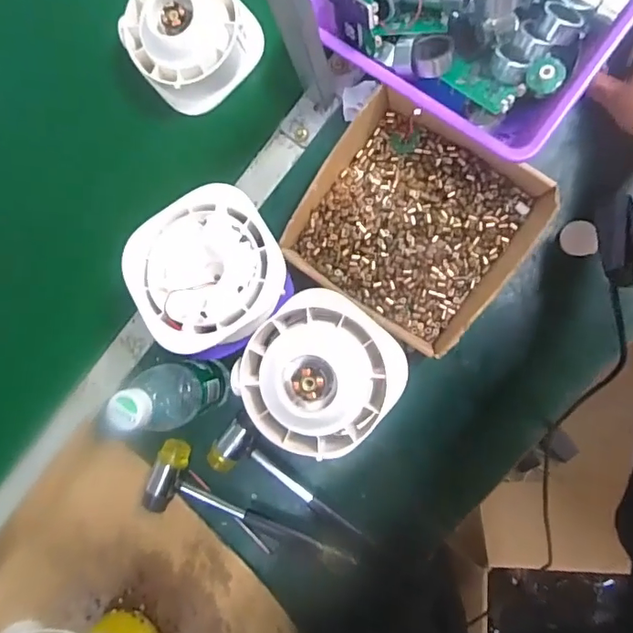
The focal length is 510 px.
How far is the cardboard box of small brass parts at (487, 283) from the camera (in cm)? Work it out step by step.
Opposite edges: (326, 157), (509, 280)
Physical size parallel to the image plane ≈ 22.5 cm
Apparent size = sqrt((509 - 326)^2 + (280 - 157)^2) = 220 px
Depth = focal length * physical size / apparent size = 510 * 22.5 / 220 = 52.2 cm
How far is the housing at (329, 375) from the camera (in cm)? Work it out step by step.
Opposite edges: (370, 317), (264, 438)
Physical size parallel to the image plane ≈ 14.2 cm
Apparent size = sqrt((370 - 264)^2 + (438 - 317)^2) = 161 px
Depth = focal length * physical size / apparent size = 510 * 14.2 / 161 = 45.0 cm
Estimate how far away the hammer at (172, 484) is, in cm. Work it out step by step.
Opposite edges: (141, 502), (355, 558)
Physical size parallel to the image plane ≈ 24.7 cm
Apparent size = sqrt((355 - 141)^2 + (558 - 502)^2) = 221 px
Depth = focal length * physical size / apparent size = 510 * 24.7 / 221 = 57.0 cm
